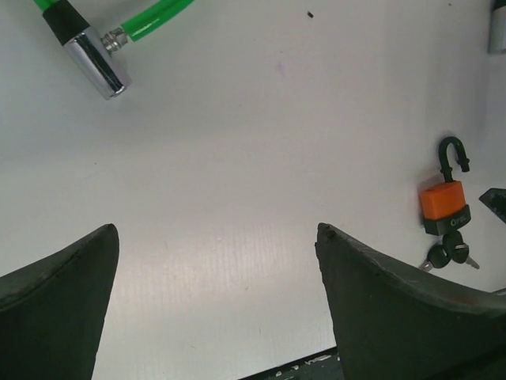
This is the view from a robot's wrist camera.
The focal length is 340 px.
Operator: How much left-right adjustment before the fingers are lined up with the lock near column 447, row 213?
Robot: right 21.7 centimeters
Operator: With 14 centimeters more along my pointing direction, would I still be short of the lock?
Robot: no
